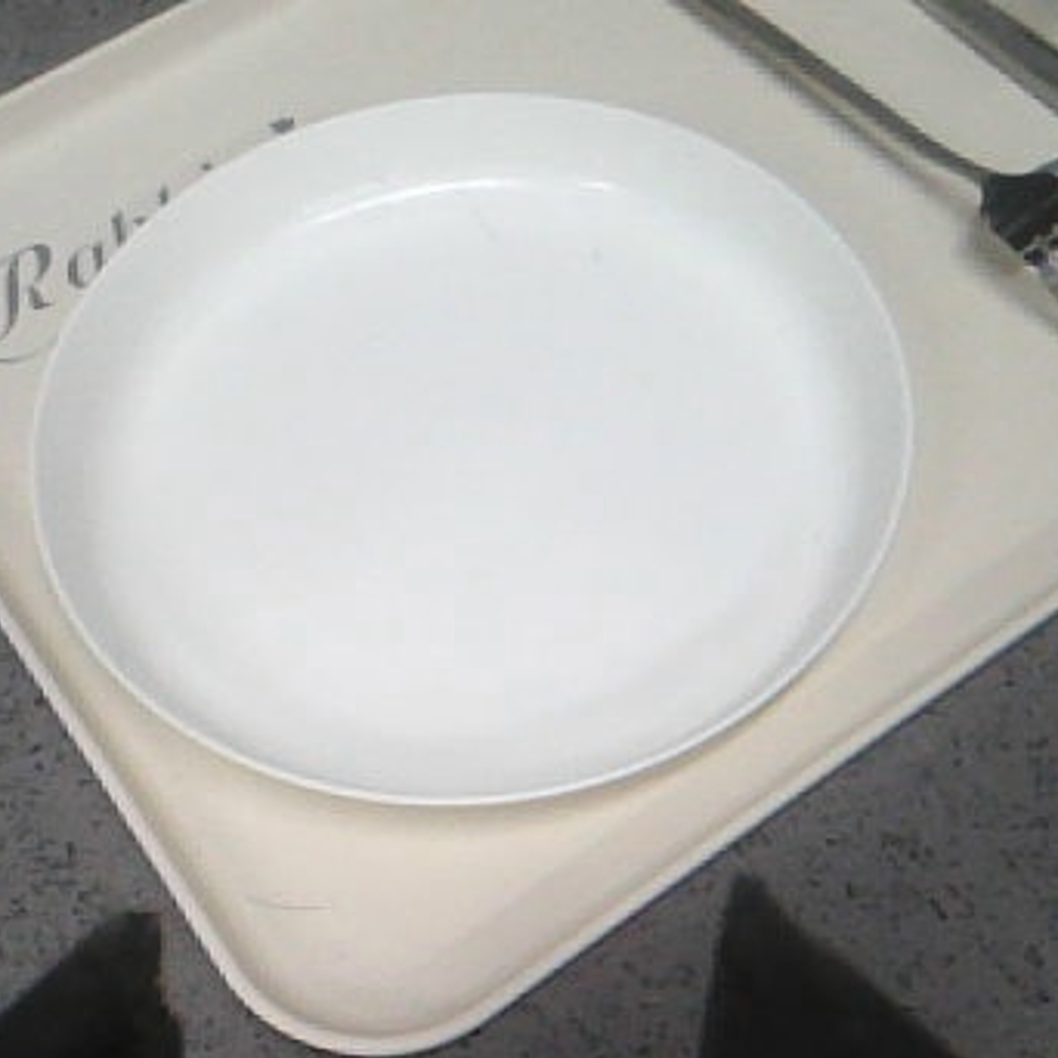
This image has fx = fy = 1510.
> What does the white plate measure across?
18.4 centimeters
> Say the depth of the fork.
33.9 centimeters
